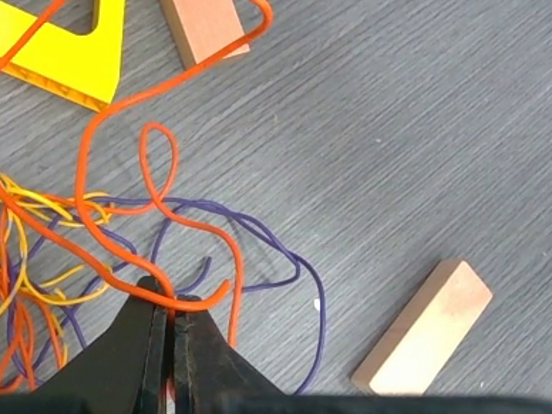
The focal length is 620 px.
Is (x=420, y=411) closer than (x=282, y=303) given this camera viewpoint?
Yes

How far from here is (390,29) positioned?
30.7cm

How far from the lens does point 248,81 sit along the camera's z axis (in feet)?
0.884

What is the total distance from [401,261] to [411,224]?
1.9 centimetres

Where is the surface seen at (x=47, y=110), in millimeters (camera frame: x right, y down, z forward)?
(-88, -38, 229)

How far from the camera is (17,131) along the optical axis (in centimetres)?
22.3

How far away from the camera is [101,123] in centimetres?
23.8

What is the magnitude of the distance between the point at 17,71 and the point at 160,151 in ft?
0.207

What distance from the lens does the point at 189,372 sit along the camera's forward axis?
0.294 ft

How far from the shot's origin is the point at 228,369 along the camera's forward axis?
9.2cm

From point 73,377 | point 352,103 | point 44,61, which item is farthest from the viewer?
point 352,103

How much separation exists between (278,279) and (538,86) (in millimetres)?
184

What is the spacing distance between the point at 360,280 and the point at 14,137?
16.1cm

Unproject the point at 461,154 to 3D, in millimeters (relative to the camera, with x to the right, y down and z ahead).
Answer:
(89, -26, 319)

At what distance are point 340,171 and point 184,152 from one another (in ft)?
0.245

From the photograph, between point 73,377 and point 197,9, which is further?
point 197,9

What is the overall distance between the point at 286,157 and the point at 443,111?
0.297 feet

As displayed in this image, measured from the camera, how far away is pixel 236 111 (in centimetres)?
26.6

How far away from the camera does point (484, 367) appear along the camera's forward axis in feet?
1.021

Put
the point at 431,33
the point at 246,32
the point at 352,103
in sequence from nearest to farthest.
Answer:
the point at 246,32 < the point at 352,103 < the point at 431,33

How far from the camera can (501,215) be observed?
0.326 metres

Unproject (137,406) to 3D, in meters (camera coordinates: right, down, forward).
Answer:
(-0.017, 0.025, 0.074)
